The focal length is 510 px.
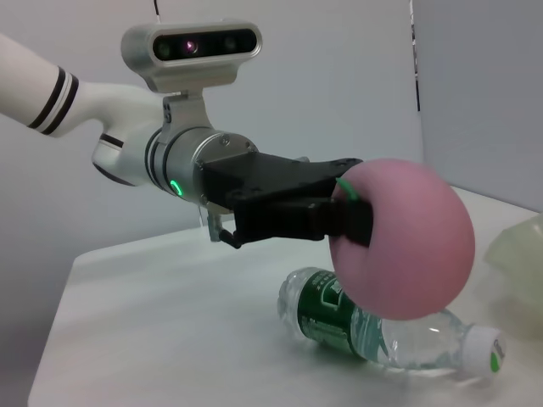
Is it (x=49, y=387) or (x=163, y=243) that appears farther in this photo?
(x=163, y=243)

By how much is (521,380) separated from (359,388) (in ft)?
0.363

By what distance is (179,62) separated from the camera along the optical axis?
1.009 feet

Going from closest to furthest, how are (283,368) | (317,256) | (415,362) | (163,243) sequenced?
1. (415,362)
2. (283,368)
3. (317,256)
4. (163,243)

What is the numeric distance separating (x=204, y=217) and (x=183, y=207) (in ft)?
0.120

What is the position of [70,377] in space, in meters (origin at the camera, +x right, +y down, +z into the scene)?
(-0.177, 0.149, 0.446)

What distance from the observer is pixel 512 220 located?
648mm

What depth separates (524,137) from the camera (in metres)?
0.655

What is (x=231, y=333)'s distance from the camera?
1.567ft

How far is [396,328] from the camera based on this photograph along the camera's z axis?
36.3 cm

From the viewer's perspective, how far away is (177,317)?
52.5 cm

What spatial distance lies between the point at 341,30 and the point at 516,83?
0.286m

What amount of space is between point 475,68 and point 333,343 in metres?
0.491

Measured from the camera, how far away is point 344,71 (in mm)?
832

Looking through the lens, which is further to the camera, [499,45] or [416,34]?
[416,34]

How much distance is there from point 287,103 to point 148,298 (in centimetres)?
39.6

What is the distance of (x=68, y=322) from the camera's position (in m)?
0.554

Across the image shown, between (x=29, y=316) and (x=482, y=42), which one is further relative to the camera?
(x=29, y=316)

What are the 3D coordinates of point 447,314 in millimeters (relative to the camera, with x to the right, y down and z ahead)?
(119, 77, 362)

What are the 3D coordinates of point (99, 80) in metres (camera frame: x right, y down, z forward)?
(-0.257, -0.181, 0.751)

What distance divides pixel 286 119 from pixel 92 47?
30.4 cm

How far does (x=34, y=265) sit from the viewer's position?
0.793m

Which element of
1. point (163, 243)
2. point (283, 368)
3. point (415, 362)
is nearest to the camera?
point (415, 362)
